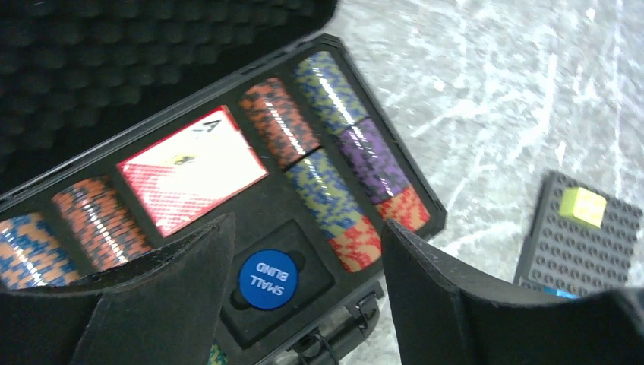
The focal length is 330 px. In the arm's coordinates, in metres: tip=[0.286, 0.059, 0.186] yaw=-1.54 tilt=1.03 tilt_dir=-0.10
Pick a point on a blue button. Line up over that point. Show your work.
Blue button: pixel (269, 270)
Spot straight below the gripper: (281, 225)
Offset right in the image ≈ -0.007 m
Offset up in the image ≈ -0.038 m
Image right, in the arm's axes = (cos(yaw), sin(yaw)) = (cos(-1.54), sin(-1.54)) = (0.031, -1.000)
Image up, in the arm's axes = (-sin(yaw), cos(yaw)) = (1.000, 0.031)
Move = offset right × image right + offset up × image up = -0.007 × (0.031, -1.000) + (-0.038) × (1.000, 0.031) = (-0.038, 0.006) m
Goal = tip + move = (0.286, 0.059) + (-0.038, 0.006) = (0.248, 0.065) m
Distance to move = √((-0.038)² + 0.006²) = 0.038 m
Lined up to begin with (within 0.02 m)? 0.038 ≥ 0.02, so no
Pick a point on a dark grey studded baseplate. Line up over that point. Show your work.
Dark grey studded baseplate: pixel (576, 256)
Spot straight below the gripper: (281, 225)
Offset right in the image ≈ 0.335 m
Offset up in the image ≈ -0.030 m
Image right, in the arm's axes = (cos(yaw), sin(yaw)) = (cos(-1.54), sin(-1.54)) = (0.031, -1.000)
Image up, in the arm's axes = (-sin(yaw), cos(yaw)) = (1.000, 0.031)
Move = offset right × image right + offset up × image up = 0.335 × (0.031, -1.000) + (-0.030) × (1.000, 0.031) = (-0.020, -0.336) m
Goal = tip + move = (0.286, 0.059) + (-0.020, -0.336) = (0.266, -0.277) m
Distance to move = √((-0.020)² + (-0.336)²) = 0.337 m
Lined up to begin with (within 0.02 m)? 0.337 ≥ 0.02, so no
